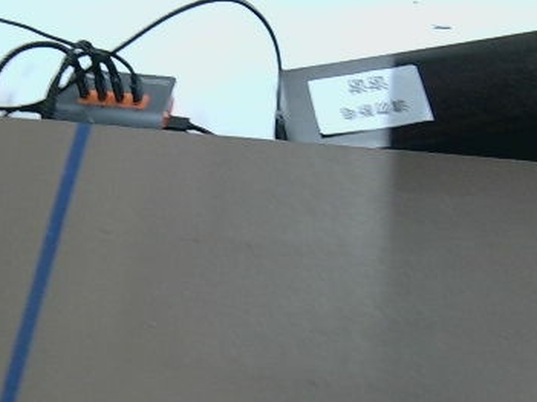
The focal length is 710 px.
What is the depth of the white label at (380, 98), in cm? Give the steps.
Real size ~ 8.0 cm
Edges: (313, 109), (424, 92)
Size in pixels = sqrt((424 - 313)**2 + (109 - 92)**2) = 112 px
Depth = focal length * real size / size in pixels = 710 * 8.0 / 112 = 50.7 cm
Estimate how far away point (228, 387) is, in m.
0.406
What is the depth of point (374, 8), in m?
0.644
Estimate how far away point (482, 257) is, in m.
0.426
